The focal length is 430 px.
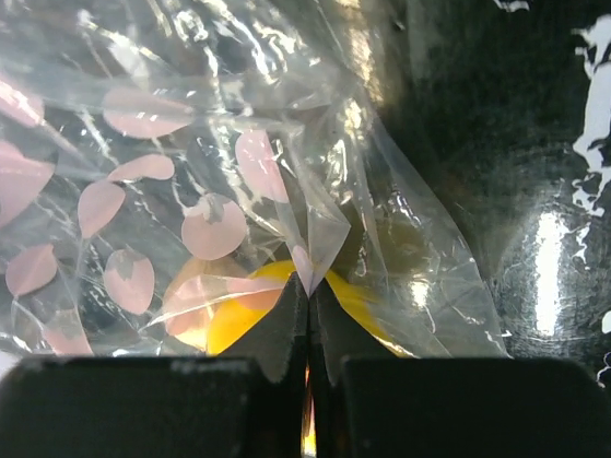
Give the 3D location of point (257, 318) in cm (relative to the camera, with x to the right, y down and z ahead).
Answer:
(-1.7, 3.2, 15.5)

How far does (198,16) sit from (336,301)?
9.7 cm

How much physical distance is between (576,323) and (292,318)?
4.54 inches

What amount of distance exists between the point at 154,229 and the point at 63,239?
5.7 cm

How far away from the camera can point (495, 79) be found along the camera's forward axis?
0.106 m

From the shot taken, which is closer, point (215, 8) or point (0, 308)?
point (215, 8)

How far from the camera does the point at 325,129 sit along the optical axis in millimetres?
142

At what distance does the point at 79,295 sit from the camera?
23.1cm

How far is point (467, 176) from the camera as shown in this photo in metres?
0.129

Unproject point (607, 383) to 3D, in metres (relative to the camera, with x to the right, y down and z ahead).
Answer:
(0.122, 0.062, 0.169)

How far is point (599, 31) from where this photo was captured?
3.54 inches

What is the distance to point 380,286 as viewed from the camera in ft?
0.561

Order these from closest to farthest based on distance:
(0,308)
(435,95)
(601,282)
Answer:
(435,95) → (601,282) → (0,308)

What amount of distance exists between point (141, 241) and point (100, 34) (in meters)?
0.089

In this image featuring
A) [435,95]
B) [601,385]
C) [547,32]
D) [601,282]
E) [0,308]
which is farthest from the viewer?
[0,308]

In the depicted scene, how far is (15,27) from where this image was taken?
0.530 feet

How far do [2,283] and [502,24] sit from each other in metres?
0.266

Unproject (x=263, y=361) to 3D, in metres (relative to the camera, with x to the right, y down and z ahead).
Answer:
(-0.007, 0.024, 0.076)

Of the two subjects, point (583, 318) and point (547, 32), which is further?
point (583, 318)

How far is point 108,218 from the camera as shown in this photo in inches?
7.85

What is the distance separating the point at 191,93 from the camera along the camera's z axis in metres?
0.154

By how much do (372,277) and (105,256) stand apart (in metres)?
0.131

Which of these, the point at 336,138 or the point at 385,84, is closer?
the point at 385,84
